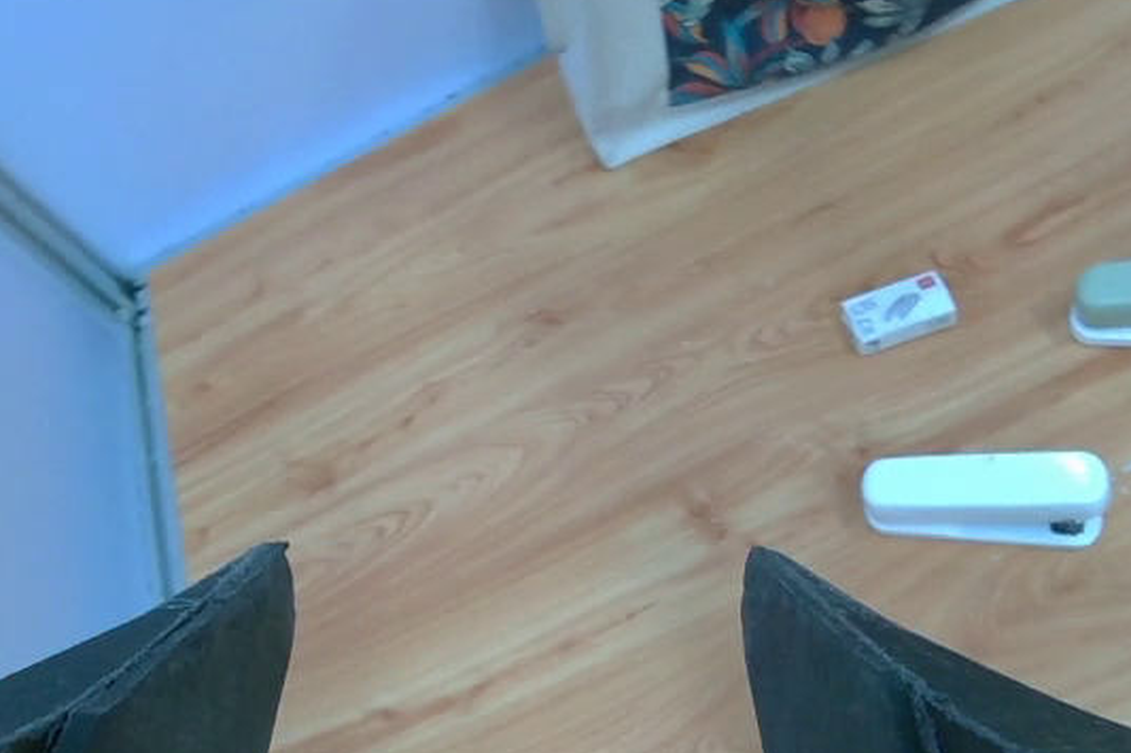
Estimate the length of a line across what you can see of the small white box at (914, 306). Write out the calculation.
Real span ≈ 5.6 cm
Endpoints: (850, 330), (950, 294)
Span in pixels = √((950 - 850)² + (330 - 294)²) = 106 px
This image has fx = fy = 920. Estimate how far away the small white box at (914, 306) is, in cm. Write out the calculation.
Depth = focal length · real span / span in pixels = 920 · 5.6 / 106 = 48.6 cm
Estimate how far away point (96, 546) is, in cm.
62.5
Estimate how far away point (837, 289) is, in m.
0.55
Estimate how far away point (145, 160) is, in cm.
72.4
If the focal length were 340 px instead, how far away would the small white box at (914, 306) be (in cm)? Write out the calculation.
Depth = focal length · real span / span in pixels = 340 · 5.6 / 106 = 18.0 cm
